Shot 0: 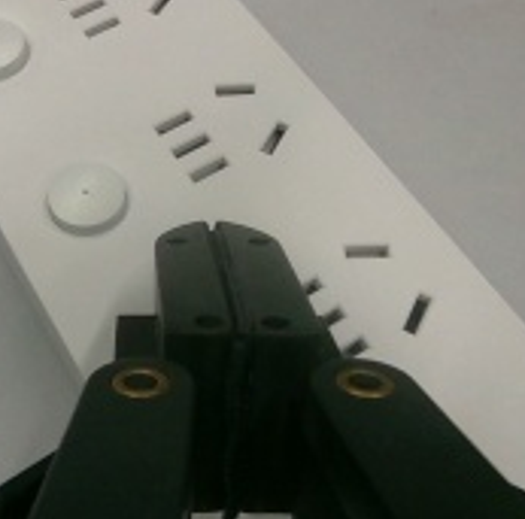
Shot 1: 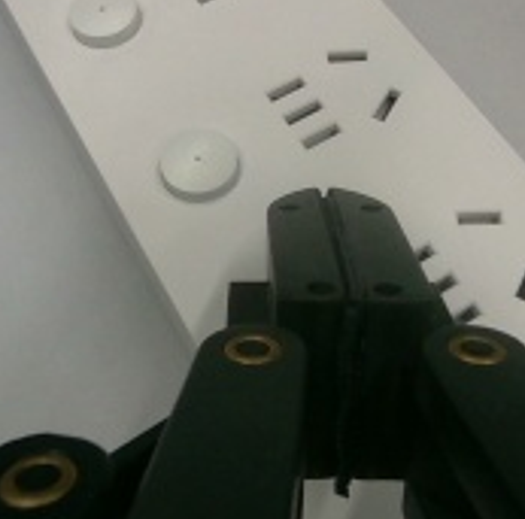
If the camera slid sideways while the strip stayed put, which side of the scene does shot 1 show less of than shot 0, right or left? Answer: right
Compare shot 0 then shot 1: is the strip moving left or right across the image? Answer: right
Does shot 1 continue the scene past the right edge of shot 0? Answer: no
